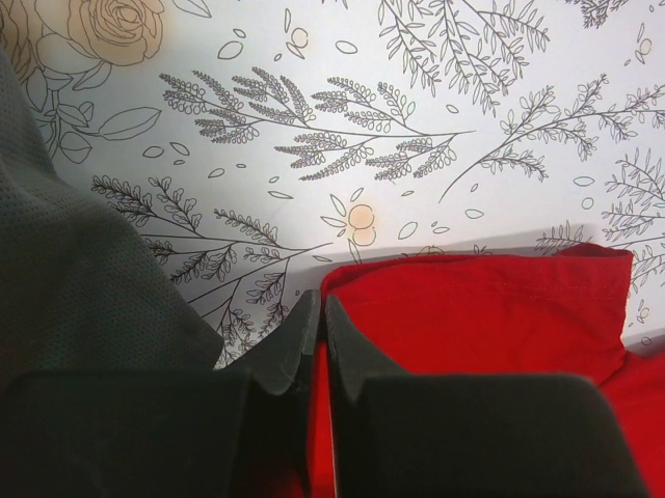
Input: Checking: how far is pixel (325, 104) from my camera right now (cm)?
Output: 14.5cm
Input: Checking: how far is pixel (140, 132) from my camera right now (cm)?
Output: 13.4cm
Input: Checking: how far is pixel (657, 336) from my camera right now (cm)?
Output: 22.6cm
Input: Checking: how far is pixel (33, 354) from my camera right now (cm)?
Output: 9.9cm
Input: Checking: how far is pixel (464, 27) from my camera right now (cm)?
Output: 14.8cm
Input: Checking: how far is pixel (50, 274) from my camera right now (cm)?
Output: 9.5cm
